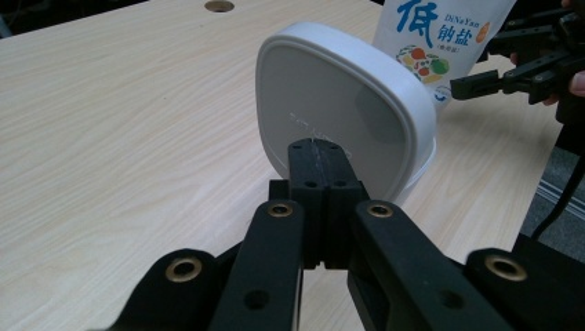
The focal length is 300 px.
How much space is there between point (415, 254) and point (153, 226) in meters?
0.227

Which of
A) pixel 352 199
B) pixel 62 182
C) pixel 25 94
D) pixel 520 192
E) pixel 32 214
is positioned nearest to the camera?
pixel 352 199

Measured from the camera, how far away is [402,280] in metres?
0.054

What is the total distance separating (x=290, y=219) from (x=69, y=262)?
0.224m

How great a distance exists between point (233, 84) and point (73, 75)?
7.39 inches

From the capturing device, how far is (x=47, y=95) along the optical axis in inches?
12.78

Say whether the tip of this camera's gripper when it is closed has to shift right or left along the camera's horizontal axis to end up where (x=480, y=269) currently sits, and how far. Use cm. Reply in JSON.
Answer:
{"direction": "right", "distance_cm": 2.7}

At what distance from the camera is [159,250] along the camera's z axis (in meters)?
0.228

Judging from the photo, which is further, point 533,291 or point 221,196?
point 221,196

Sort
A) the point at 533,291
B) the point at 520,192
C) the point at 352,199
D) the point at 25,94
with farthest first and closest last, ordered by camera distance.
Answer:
the point at 25,94, the point at 520,192, the point at 352,199, the point at 533,291

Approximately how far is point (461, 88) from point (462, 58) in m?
0.030

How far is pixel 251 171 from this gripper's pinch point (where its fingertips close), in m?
0.180

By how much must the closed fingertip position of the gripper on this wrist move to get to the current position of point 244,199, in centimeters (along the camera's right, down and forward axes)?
(-5.2, 2.8, 15.3)

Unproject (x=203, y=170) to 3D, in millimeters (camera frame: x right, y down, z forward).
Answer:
(-83, 4, 280)

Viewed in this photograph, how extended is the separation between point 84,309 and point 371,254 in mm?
218

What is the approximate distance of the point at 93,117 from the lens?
0.309 meters

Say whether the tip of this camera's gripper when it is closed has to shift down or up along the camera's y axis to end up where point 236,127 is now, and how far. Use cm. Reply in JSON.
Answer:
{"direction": "up", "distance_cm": 4.3}

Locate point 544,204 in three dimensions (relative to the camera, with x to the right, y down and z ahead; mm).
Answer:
(1008, 156, 1189)

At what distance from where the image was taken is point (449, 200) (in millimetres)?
285

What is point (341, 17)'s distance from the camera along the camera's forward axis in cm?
52.1

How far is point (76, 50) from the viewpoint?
1.260 ft

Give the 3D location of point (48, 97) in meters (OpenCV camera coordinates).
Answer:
(-0.265, -0.075, 0.323)

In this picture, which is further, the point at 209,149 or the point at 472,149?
the point at 472,149

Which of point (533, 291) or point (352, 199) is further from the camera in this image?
point (352, 199)

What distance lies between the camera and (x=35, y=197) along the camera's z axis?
0.247m

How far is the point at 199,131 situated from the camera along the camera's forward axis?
312 mm

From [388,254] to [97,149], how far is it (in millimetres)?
306
